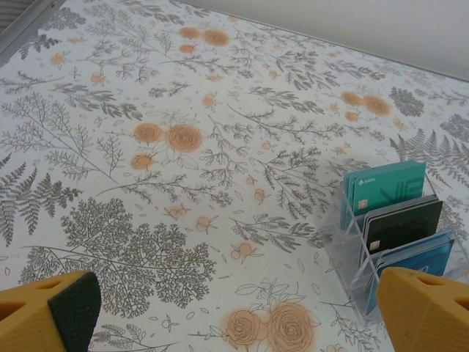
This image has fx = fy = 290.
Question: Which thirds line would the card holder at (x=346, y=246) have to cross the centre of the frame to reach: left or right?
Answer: left

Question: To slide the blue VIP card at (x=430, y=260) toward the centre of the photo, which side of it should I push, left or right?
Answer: right

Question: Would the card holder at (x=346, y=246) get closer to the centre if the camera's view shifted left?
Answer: no

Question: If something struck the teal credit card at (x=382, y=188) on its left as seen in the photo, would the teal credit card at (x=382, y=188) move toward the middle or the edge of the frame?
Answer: the edge

